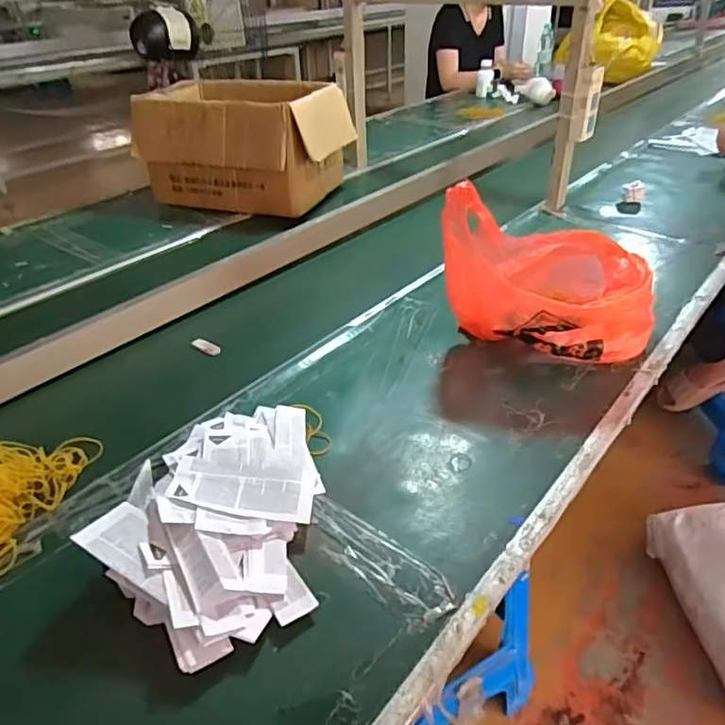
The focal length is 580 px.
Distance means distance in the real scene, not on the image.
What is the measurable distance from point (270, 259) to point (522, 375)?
484 millimetres

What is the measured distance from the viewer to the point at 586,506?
1.44 m

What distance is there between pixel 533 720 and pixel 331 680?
2.677 ft

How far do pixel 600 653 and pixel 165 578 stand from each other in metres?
1.02

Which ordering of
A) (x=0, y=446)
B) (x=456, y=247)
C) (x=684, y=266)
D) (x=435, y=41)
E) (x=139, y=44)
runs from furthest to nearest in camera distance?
(x=435, y=41)
(x=139, y=44)
(x=684, y=266)
(x=456, y=247)
(x=0, y=446)

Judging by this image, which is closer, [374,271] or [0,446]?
[0,446]

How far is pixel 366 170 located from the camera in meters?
1.54

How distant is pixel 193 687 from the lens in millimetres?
451

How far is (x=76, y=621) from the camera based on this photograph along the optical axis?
1.632 feet

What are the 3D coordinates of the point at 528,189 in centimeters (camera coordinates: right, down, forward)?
(51.2, -53.5, 178.4)

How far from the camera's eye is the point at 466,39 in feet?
7.75

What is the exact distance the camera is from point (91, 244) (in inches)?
46.95

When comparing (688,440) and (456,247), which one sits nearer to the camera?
(456,247)

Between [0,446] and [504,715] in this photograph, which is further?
[504,715]

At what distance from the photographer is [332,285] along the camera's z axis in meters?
1.10

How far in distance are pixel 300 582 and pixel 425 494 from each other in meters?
0.16

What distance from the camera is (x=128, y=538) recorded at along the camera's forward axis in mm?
527

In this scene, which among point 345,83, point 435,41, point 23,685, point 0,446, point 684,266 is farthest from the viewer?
point 435,41

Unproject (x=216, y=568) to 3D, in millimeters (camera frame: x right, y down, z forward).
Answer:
(-128, 181, 506)

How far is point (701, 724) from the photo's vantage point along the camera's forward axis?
1092mm

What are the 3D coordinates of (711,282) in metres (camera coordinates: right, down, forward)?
(0.576, -0.132, 0.953)

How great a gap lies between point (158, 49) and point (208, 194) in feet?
2.49

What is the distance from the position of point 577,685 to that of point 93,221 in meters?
1.41
